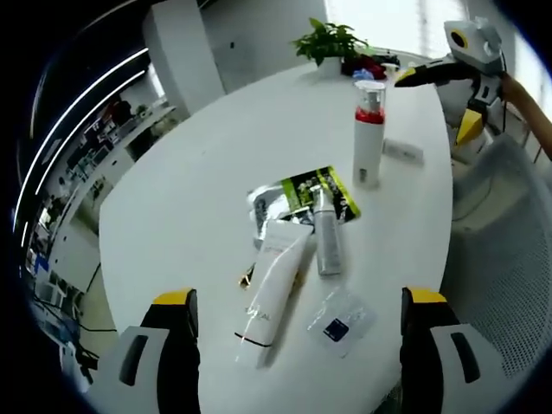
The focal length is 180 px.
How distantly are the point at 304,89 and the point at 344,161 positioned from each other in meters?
0.570

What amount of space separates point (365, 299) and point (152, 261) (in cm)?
37.0

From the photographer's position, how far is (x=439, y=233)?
185mm

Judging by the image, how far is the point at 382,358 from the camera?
12.2 centimetres

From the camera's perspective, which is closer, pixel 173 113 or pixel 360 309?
pixel 360 309

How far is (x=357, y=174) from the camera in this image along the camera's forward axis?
25.7 centimetres

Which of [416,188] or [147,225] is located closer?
[416,188]

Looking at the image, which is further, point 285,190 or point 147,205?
point 147,205

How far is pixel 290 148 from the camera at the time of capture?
39.1 centimetres

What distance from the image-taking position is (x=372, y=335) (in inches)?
5.69

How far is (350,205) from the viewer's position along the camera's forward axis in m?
0.258

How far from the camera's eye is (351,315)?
0.167 metres

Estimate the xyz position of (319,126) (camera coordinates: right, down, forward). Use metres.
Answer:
(0.107, -0.205, 0.427)

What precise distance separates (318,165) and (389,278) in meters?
0.232

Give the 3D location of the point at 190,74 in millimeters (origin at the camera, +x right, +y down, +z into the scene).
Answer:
(-1233, -1820, 1853)

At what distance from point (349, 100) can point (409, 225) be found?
1.641 feet

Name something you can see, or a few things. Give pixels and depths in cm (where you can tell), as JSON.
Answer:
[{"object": "round white table", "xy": [189, 189], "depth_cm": 39.8}, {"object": "small white tube", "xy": [403, 152], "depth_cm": 27.7}, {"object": "slim silver bottle", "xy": [326, 243], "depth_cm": 20.3}, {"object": "pump bottle", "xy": [368, 136], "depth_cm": 19.7}, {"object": "potted plant", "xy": [332, 42]}, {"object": "small clear sachet", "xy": [339, 321]}]

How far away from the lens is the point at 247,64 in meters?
2.218
